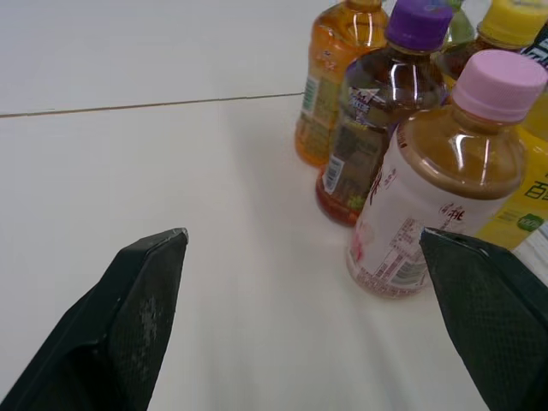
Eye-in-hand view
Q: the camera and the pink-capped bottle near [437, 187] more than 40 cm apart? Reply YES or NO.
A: NO
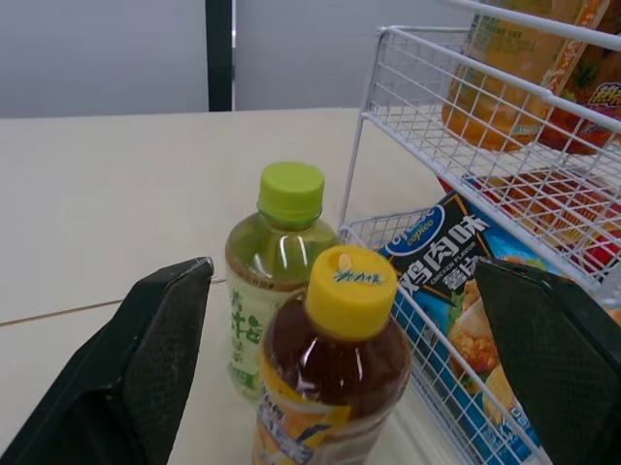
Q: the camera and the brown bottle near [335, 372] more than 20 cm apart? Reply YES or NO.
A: NO
